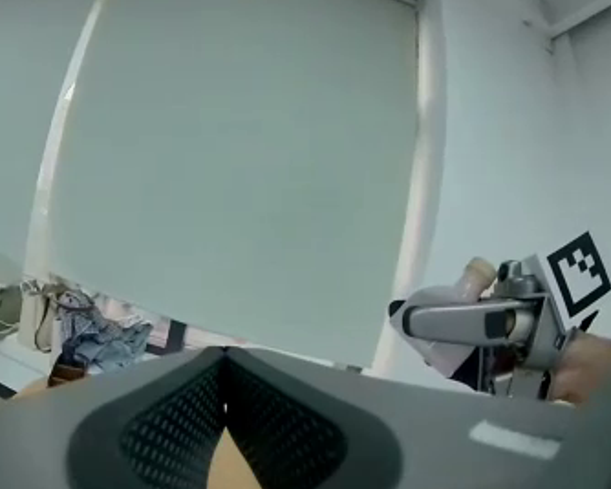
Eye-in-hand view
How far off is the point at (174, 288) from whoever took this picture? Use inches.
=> 44.0 in
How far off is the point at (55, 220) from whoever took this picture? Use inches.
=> 37.0 in
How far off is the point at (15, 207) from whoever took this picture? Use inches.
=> 33.9 in
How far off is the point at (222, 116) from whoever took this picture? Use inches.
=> 43.0 in
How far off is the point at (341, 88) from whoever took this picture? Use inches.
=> 47.9 in
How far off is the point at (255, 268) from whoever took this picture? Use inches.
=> 46.8 in
